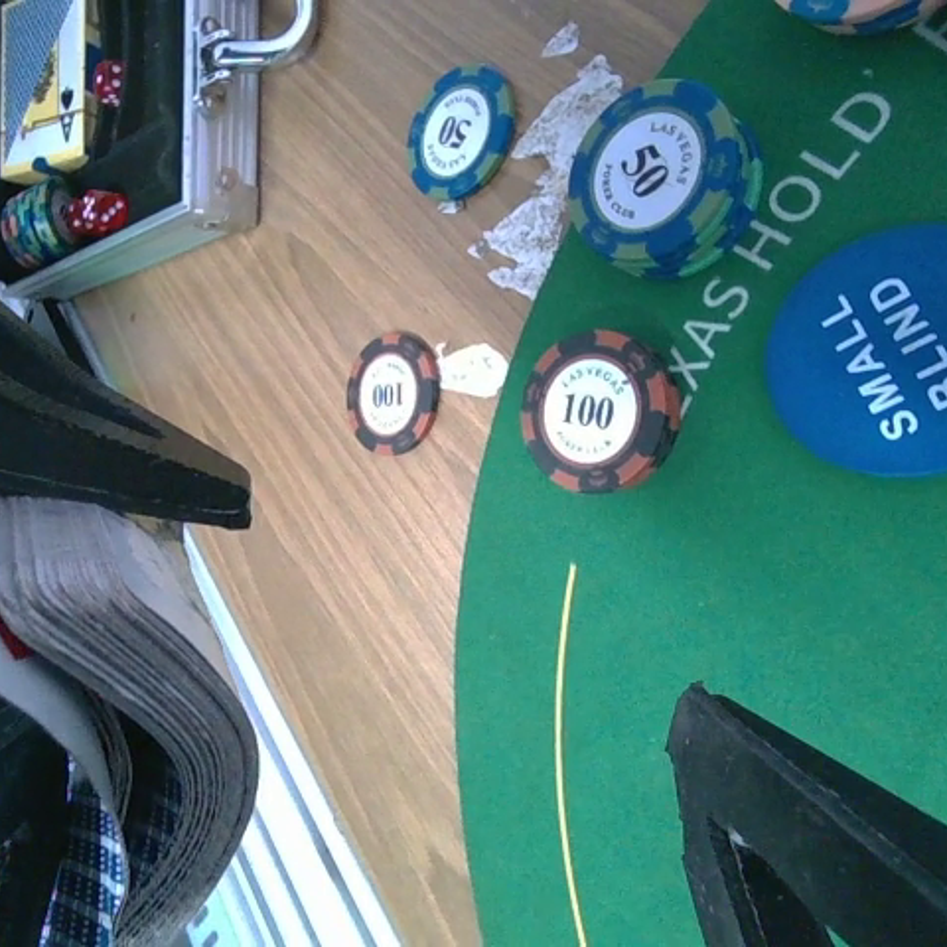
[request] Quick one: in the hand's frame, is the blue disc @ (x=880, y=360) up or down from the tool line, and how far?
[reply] up 2.6cm
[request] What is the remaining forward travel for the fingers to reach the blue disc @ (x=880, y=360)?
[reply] approx. 7.3cm
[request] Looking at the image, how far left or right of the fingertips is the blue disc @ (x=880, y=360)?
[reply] right 10.0cm
